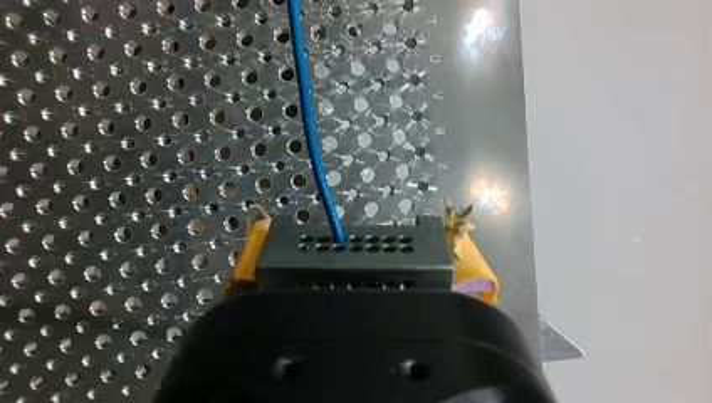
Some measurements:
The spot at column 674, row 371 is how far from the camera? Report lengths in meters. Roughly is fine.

Approximately 0.31 meters.

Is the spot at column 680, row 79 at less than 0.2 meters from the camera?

no

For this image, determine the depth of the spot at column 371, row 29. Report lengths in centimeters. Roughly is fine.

It's 28 centimeters away.

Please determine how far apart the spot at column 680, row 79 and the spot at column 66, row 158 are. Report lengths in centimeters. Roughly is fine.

About 36 centimeters.

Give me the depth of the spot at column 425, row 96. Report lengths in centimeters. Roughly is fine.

It's roughly 29 centimeters from the lens.

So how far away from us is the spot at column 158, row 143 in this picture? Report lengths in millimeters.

282 millimeters.

